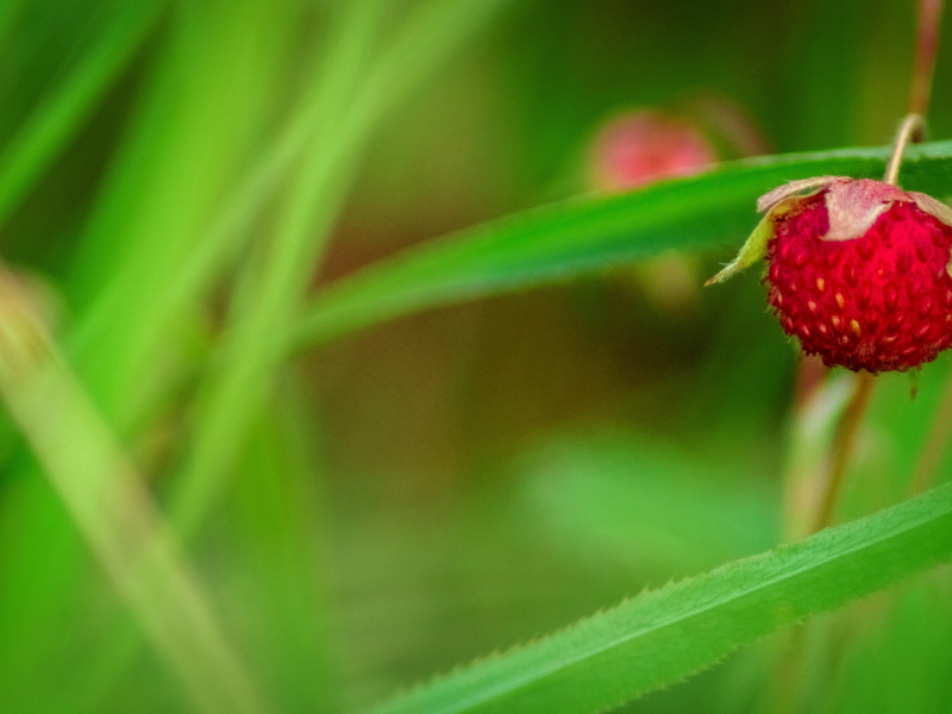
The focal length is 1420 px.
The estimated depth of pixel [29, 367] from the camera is 10.8 centimeters.
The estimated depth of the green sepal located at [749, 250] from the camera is 8.2 centimeters.
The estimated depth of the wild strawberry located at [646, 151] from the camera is 13.3 centimeters.
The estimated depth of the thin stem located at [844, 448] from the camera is 9.0 centimeters.
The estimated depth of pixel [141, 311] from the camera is 10.9 centimeters.
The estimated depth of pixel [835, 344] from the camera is 7.9 centimeters.
